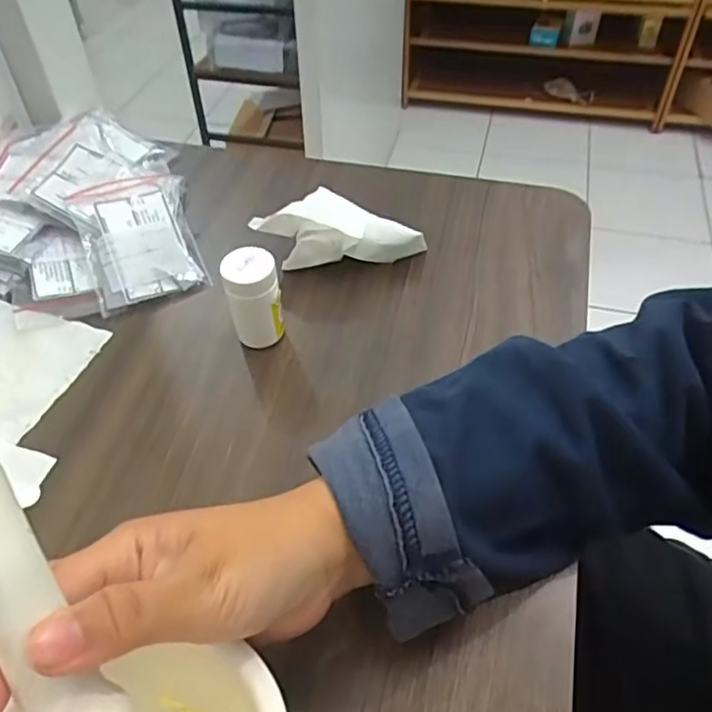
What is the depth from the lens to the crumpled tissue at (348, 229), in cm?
40.8
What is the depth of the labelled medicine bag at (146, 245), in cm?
41.2
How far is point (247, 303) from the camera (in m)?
0.344
